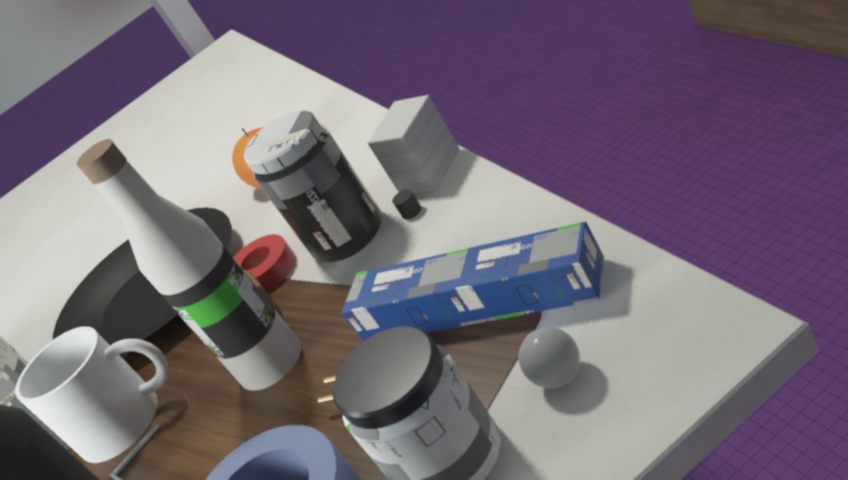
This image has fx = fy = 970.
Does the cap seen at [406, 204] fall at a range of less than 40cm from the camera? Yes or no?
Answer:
no
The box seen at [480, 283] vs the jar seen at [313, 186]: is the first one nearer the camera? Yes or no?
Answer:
yes
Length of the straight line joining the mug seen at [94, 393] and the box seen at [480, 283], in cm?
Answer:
33.7cm
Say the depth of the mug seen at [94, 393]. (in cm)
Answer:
79.1cm
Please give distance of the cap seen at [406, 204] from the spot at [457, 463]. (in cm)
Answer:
32.9cm
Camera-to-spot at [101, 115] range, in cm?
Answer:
405.5cm
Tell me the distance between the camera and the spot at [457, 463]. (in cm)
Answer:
58.5cm
